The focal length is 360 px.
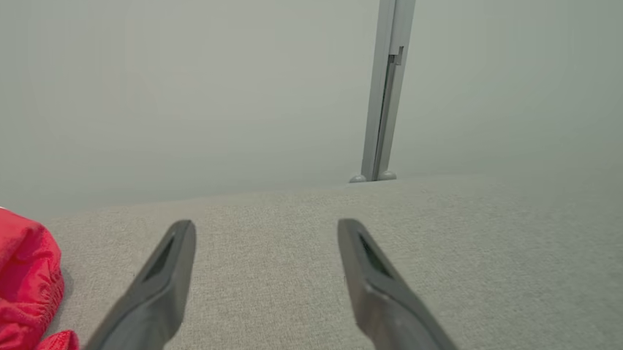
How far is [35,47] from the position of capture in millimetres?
560

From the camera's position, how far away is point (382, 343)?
7.5 cm

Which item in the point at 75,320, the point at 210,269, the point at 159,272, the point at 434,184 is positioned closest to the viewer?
the point at 159,272

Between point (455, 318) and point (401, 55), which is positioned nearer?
point (455, 318)

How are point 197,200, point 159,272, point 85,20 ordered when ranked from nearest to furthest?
point 159,272, point 197,200, point 85,20

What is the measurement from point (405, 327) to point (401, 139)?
0.771m

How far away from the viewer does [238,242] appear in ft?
1.127

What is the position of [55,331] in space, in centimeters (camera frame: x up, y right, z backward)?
(-11.5, -18.8, -23.4)

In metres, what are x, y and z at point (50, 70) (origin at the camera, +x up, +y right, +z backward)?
(0.181, -0.445, -0.579)

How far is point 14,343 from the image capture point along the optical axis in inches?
7.64

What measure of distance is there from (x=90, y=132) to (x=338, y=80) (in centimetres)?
47.9

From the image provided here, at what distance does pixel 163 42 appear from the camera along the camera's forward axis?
0.610 metres

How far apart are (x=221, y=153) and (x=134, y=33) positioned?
0.851 feet

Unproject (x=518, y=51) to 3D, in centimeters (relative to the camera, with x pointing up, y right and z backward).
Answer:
(25.2, 42.2, -79.0)

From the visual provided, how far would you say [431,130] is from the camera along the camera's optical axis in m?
0.822

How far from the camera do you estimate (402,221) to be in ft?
1.267

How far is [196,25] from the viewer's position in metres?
0.615

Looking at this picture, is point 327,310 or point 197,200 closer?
point 327,310

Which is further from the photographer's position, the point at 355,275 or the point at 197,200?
the point at 197,200

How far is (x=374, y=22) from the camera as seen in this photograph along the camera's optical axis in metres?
0.691

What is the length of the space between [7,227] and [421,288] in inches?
12.63

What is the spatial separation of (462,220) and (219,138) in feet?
1.557

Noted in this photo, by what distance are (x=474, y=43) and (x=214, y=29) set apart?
1.674 ft
